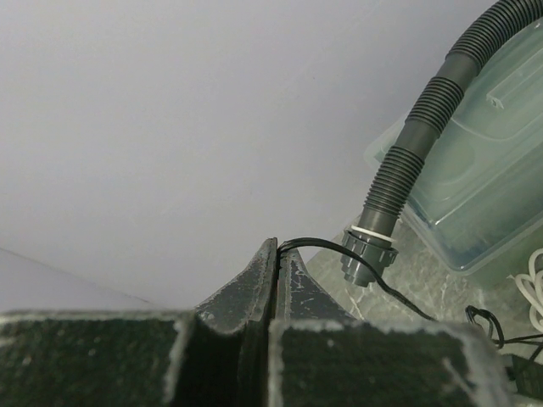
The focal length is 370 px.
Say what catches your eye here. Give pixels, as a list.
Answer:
- thin black cable (323,246)

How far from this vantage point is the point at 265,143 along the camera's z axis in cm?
62.0

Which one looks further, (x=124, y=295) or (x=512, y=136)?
(x=124, y=295)

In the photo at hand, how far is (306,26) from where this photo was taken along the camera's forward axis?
1.747 feet

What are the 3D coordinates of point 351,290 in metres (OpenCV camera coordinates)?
(0.151, 0.163, 0.678)

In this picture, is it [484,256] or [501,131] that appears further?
[484,256]

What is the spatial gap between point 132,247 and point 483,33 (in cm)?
62.1

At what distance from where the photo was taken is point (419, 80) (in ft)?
2.063

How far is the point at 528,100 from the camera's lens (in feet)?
1.296

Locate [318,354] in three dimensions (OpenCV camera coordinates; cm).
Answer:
(0.4, 1.3, 3.2)

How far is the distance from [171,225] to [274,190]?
0.193 metres

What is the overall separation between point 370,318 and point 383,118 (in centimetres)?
35.7

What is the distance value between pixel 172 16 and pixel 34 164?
0.289 meters

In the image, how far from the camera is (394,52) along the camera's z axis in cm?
59.0

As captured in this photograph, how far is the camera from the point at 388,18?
1.823 feet

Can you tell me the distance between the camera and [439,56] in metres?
0.615

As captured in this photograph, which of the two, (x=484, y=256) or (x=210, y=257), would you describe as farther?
(x=210, y=257)

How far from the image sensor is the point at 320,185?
0.697 metres
